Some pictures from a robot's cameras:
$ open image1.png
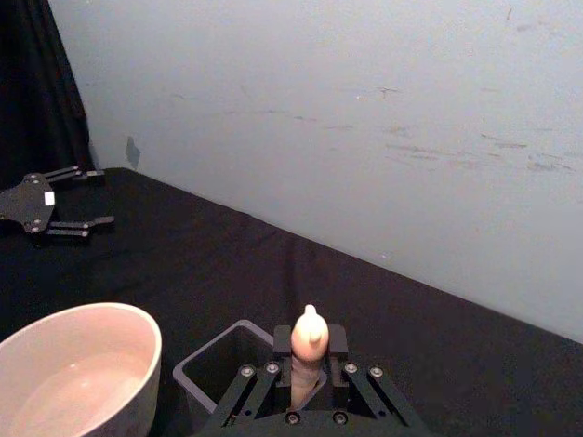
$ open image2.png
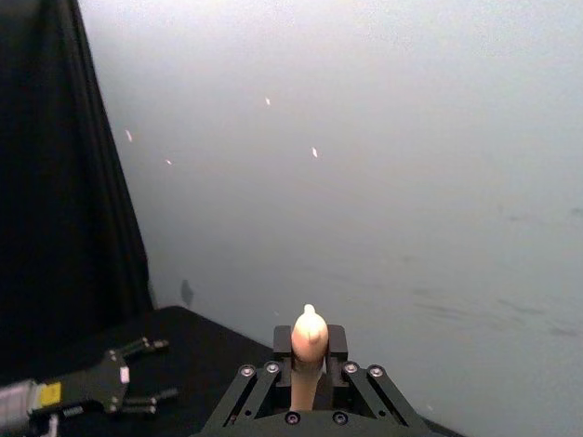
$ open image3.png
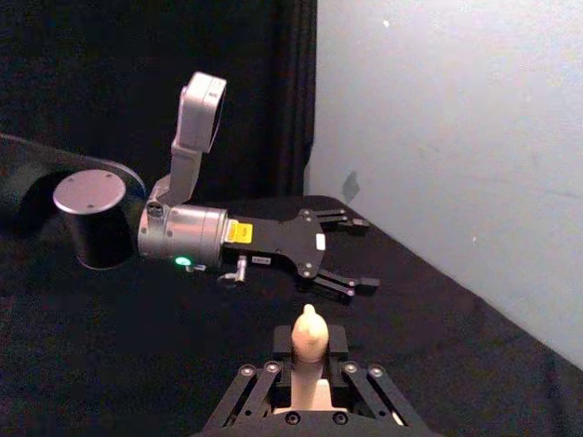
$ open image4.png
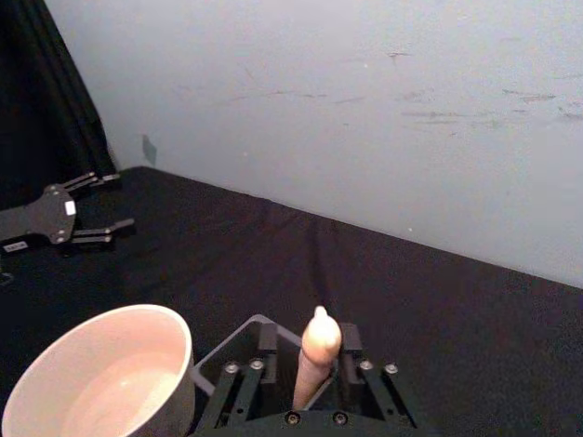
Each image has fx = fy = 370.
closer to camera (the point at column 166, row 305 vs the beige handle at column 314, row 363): The beige handle at column 314, row 363
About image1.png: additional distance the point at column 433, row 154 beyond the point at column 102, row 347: 64 millimeters
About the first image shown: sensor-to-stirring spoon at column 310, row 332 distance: 144 millimeters
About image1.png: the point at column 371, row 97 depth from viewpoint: 405 millimeters
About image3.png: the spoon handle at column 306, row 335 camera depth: 144 millimeters
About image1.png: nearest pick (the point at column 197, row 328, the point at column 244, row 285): The point at column 197, row 328
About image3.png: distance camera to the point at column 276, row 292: 505 millimeters
